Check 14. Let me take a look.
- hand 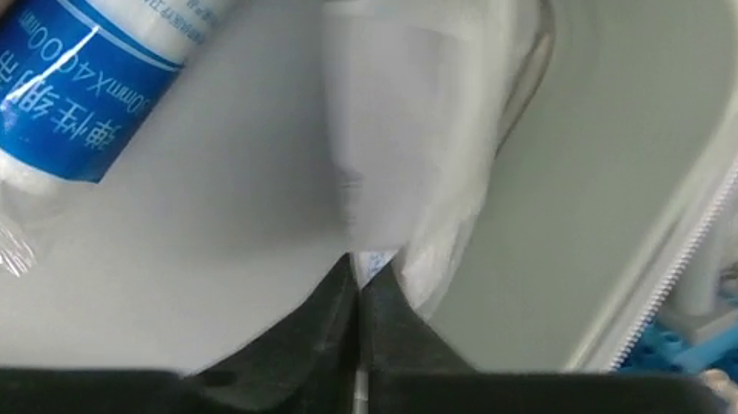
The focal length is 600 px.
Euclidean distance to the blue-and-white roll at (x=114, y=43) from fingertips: 7 cm
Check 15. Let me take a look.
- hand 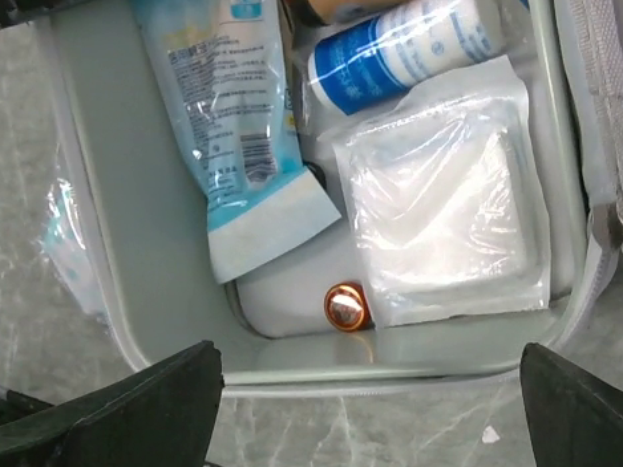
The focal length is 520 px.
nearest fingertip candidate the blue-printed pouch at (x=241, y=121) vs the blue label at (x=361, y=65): The blue label
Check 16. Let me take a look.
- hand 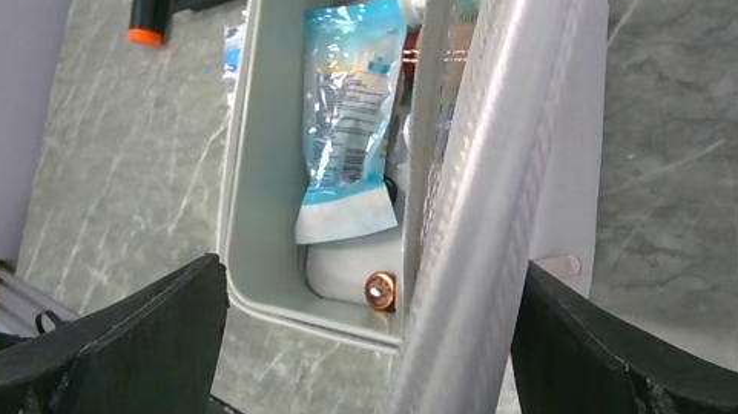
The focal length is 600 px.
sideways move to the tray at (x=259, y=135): Left 8 cm
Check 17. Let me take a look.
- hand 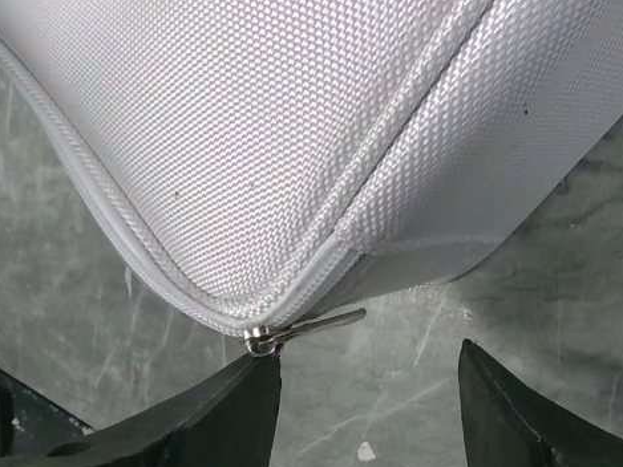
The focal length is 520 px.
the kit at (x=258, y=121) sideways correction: Left 2 cm
